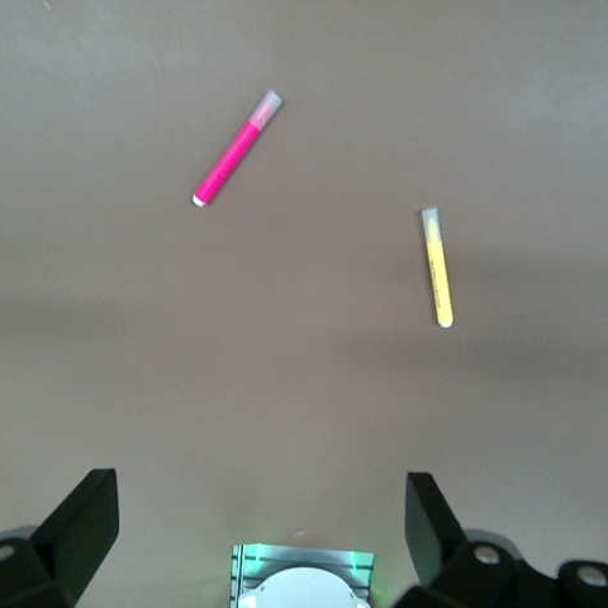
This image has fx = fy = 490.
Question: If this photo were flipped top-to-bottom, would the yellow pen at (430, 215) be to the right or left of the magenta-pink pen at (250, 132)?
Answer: right

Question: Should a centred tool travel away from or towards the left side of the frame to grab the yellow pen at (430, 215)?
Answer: away from

